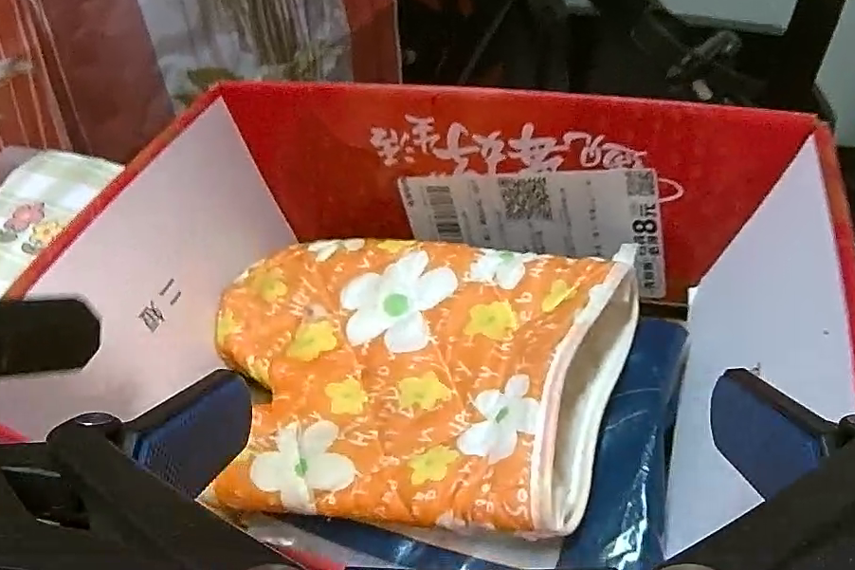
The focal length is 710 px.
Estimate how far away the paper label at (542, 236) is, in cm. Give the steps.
Real size ~ 12.3 cm
Edges: (425, 239), (661, 233)
Size in pixels = sqrt((661 - 425)**2 + (239 - 233)**2) = 236 px
Distance from the camera = focal length * real size / size in pixels = 710 * 12.3 / 236 = 37.0 cm
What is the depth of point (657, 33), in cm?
74.2
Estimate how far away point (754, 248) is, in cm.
29.4
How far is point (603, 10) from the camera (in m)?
0.971
